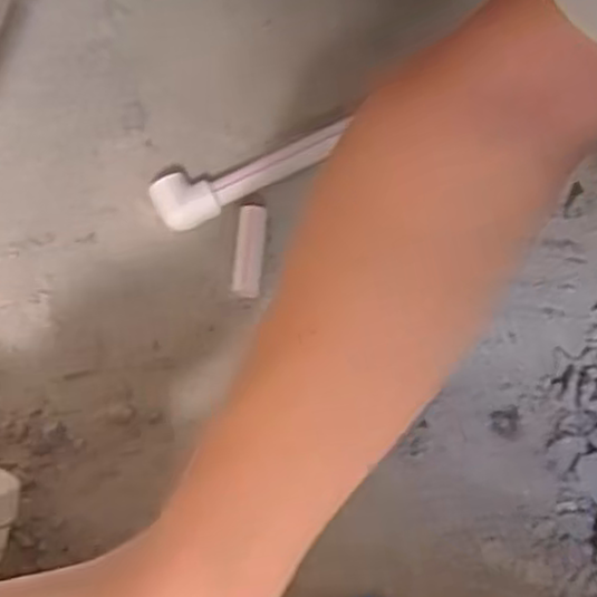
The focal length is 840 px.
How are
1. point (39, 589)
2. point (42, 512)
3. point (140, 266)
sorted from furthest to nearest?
point (140, 266), point (42, 512), point (39, 589)

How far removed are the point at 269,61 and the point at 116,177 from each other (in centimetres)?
16.2

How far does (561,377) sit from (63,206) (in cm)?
38.5

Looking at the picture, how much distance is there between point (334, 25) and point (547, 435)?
1.205ft

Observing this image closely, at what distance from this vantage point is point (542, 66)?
32.2 centimetres

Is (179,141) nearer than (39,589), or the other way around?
(39,589)

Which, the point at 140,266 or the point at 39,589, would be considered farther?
the point at 140,266

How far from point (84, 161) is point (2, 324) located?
0.137 meters

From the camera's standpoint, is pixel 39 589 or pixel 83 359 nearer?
pixel 39 589

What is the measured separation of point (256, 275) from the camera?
2.051ft

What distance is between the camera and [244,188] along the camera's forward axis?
621mm

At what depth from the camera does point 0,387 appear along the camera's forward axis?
1.928 ft

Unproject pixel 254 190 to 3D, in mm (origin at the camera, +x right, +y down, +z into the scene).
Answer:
(-33, -82, 624)

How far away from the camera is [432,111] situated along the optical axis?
0.317 metres

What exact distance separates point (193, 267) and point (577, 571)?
0.336m

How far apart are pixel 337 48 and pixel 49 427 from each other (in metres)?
0.380

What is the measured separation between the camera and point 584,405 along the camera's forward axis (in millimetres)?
602

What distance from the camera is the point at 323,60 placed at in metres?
0.688

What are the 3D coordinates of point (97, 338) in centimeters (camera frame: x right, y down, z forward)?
(-14.7, 2.9, 60.6)

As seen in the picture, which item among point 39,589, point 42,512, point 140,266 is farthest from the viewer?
point 140,266

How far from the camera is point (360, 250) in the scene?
1.032ft

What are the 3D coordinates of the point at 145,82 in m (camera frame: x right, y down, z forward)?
(-0.121, -0.172, 0.649)

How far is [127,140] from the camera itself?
2.087ft
